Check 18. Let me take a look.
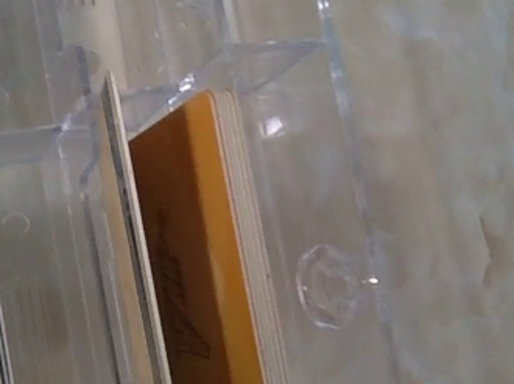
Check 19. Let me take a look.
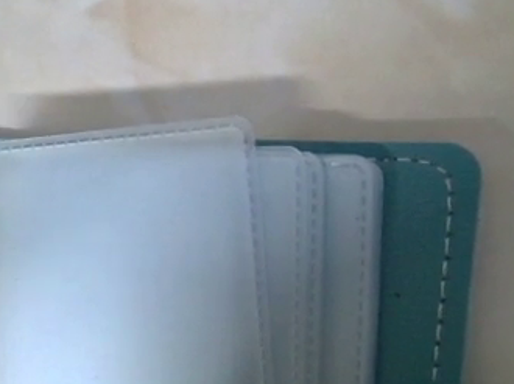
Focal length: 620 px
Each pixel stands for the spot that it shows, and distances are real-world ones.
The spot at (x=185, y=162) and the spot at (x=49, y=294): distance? 0.034 m
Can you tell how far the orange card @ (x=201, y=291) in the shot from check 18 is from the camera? 0.109 m
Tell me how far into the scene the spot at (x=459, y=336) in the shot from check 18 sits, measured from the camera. 0.238 m
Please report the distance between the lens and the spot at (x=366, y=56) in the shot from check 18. 0.246 m
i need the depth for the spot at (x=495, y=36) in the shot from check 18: 0.269 m
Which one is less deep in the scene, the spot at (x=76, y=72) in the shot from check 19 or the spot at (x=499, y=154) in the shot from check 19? the spot at (x=499, y=154) in the shot from check 19
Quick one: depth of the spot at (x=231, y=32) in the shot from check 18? 0.228 m
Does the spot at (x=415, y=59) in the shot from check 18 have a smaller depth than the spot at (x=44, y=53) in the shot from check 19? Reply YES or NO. NO
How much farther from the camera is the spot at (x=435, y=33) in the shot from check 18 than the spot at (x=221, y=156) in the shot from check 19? 0.166 m
